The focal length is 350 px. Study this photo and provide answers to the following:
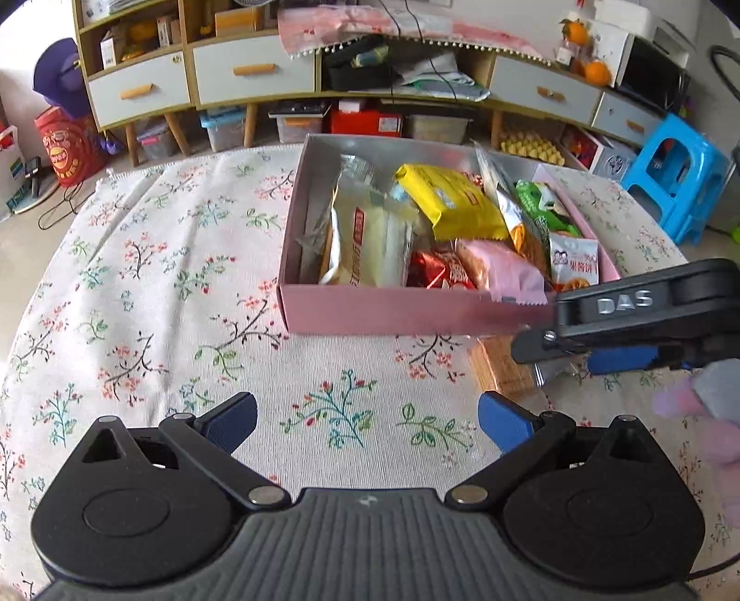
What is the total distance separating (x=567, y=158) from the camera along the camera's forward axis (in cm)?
117.0

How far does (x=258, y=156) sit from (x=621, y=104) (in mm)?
1376

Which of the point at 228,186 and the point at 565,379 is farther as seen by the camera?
the point at 228,186

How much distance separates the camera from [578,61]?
0.801 metres

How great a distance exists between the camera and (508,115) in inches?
44.94

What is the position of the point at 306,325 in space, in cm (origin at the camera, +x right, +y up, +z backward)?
(-3.6, -0.6, -20.4)

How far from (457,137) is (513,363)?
109.1 cm

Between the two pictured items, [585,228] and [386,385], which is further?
[585,228]

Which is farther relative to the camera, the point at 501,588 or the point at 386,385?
the point at 386,385

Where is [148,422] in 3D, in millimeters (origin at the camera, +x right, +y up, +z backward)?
(-130, -64, -168)

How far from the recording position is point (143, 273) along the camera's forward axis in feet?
0.772

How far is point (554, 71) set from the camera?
80.3cm

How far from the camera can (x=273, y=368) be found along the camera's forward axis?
199mm

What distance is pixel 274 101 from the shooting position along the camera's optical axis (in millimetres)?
913

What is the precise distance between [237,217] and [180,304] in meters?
0.099

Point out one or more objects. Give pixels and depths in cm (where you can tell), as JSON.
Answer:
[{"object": "yellow packet", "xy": [451, 204], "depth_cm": 21.8}, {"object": "cracker packet", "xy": [500, 370], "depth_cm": 18.4}, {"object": "pink box", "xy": [393, 312], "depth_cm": 19.7}, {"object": "cream wafer pack", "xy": [370, 245], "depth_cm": 21.1}, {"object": "floral cloth", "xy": [153, 296], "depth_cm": 22.3}, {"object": "blue stool", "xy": [680, 176]}]

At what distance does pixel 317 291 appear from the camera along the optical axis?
17.9 centimetres

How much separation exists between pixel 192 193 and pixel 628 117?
1.516m
